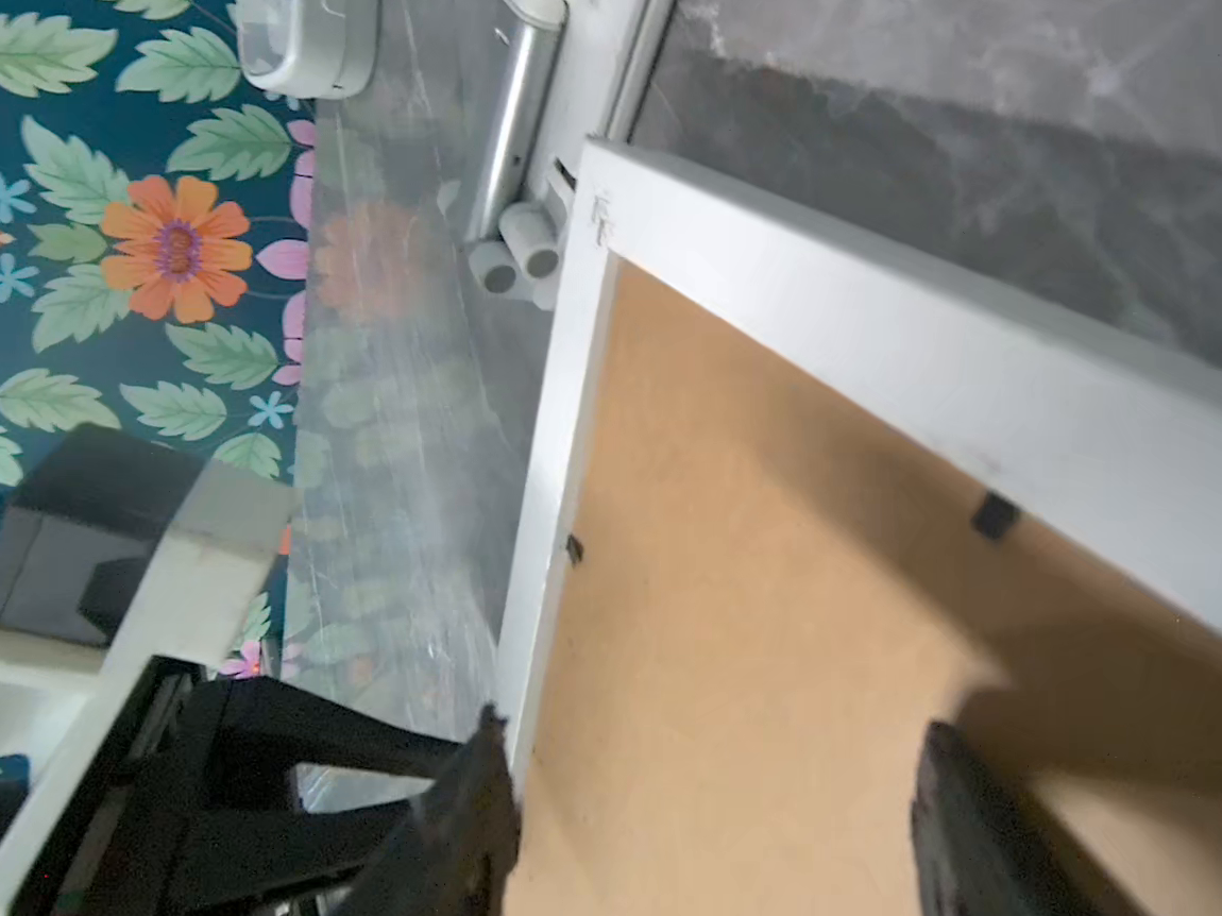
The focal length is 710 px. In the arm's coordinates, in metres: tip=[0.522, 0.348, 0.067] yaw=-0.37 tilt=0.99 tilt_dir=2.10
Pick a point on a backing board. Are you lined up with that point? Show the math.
Backing board: pixel (744, 565)
Where the gripper would land if lowered vertically: (835, 705)
Offset right in the image ≈ -0.020 m
Offset up in the image ≈ 0.017 m
Image right, in the arm's axes = (cos(yaw), sin(yaw)) = (cos(-0.37), sin(-0.37)) = (0.932, -0.362)
Image up, in the arm's axes = (-sin(yaw), cos(yaw)) = (0.362, 0.932)
Move = offset right × image right + offset up × image up = -0.020 × (0.932, -0.362) + 0.017 × (0.362, 0.932) = (-0.012, 0.023) m
New position = tip + move = (0.522, 0.348) + (-0.012, 0.023) = (0.510, 0.371) m
Distance to move = √((-0.012)² + 0.023²) = 0.026 m
Lined up (within 0.02 m)? 0.026 ≥ 0.02, so no
